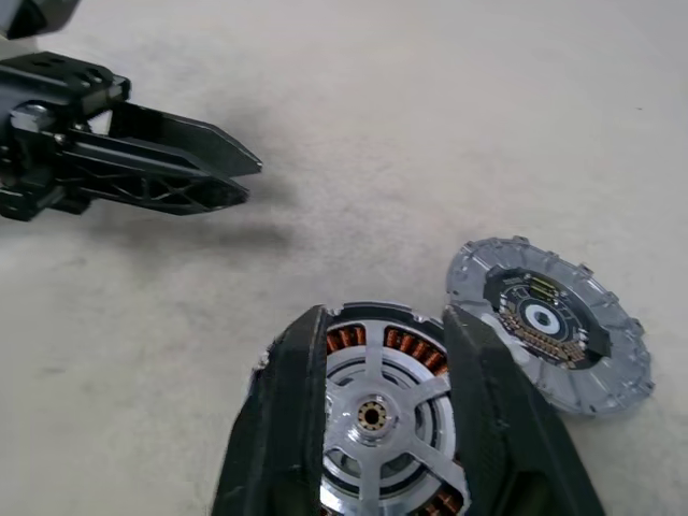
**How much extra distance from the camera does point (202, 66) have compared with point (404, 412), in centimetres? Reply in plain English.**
Close to 17.3 cm.

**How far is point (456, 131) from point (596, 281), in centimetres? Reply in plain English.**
Looks like 13.0 cm.

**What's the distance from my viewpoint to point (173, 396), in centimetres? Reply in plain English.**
15.9 cm or so.

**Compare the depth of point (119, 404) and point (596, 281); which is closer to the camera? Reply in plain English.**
Point (119, 404) is closest.

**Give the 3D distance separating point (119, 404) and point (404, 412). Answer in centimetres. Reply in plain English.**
About 10.4 cm.

